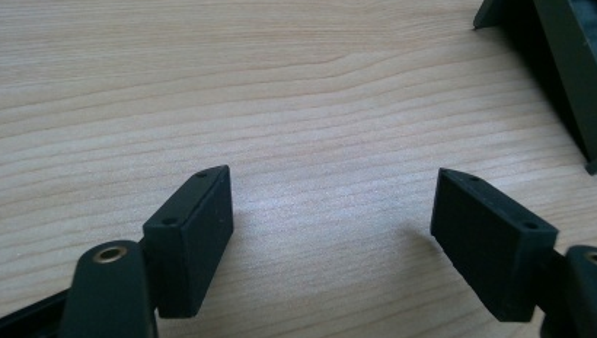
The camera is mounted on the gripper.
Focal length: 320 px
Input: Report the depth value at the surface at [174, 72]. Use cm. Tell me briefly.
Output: Measured from the camera, the surface at [174, 72] is 14 centimeters away.
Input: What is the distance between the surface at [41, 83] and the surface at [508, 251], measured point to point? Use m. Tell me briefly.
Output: Taking depth into account, the surface at [41, 83] and the surface at [508, 251] are 0.18 meters apart.
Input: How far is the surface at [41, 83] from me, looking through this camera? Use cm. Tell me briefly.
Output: The surface at [41, 83] is at a depth of 14 centimeters.
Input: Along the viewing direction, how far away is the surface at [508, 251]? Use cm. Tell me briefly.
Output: The distance between the lens and the surface at [508, 251] is 6 centimeters.
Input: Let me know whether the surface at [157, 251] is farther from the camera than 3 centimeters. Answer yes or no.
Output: Yes
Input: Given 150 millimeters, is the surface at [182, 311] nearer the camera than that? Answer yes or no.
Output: Yes
